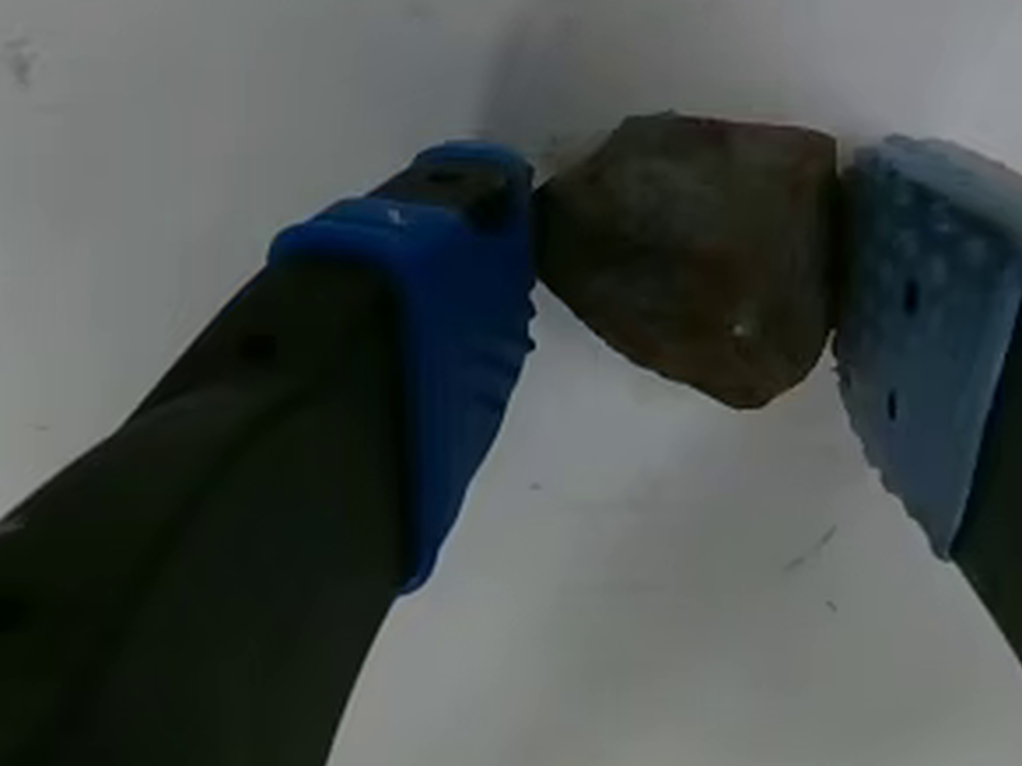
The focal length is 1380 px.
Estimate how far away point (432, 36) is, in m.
0.11
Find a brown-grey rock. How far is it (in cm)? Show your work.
Location: (684, 239)
Opposite edges: (536, 247), (833, 270)
Apparent span = √((833 - 536)² + (270 - 247)²) = 298 px
Physical span ≈ 2.8 cm
Depth = focal length · physical span / apparent span = 1380 · 2.8 / 298 = 13.0 cm
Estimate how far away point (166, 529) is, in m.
0.08
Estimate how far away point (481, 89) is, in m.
0.11
